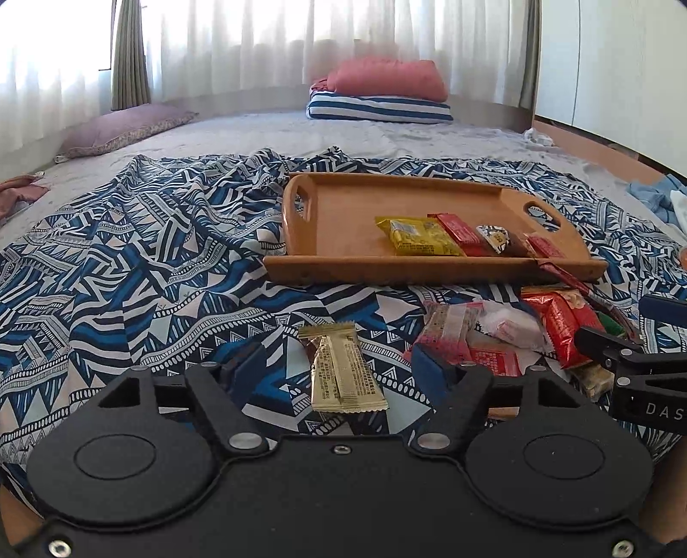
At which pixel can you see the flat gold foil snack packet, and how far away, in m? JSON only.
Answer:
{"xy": [344, 369], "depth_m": 0.180}

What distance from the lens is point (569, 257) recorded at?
0.315 m

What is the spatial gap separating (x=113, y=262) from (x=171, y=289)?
4.21 inches

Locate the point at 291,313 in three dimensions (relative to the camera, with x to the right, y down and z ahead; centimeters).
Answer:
(-3.6, 3.1, 22.9)

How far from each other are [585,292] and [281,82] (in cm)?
167.6

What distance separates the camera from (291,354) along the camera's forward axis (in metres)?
0.201

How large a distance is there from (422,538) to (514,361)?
0.615 feet

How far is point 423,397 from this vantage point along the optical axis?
17.4 centimetres

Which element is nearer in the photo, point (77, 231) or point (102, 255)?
point (102, 255)

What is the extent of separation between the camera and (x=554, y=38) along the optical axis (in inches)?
40.10

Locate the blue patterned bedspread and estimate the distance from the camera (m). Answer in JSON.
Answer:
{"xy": [129, 275], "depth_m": 0.254}

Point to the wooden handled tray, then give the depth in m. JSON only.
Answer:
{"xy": [344, 215], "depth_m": 0.380}

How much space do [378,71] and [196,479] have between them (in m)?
1.508

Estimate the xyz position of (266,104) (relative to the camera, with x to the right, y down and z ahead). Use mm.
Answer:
(-404, -890, 1513)

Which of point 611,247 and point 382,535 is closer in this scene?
point 382,535

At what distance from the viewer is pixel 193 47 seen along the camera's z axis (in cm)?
126.8

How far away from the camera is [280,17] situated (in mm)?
1248

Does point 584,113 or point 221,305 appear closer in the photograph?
point 221,305

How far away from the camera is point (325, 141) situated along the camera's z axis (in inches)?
31.41

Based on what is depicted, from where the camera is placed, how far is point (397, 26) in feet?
4.343
